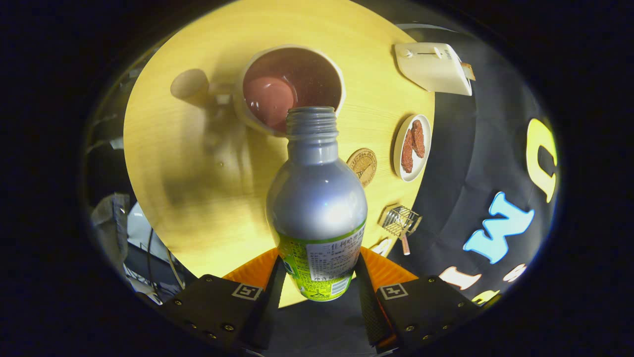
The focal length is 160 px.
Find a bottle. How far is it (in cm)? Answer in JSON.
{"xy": [316, 208], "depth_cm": 7.3}
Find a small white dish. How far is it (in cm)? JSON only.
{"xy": [412, 147], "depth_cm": 38.4}
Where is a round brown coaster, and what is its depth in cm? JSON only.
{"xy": [362, 166], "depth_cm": 30.7}
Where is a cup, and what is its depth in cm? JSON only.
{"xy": [290, 89], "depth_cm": 17.3}
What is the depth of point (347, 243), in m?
0.084
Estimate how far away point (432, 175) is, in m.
0.568
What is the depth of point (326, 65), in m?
0.097
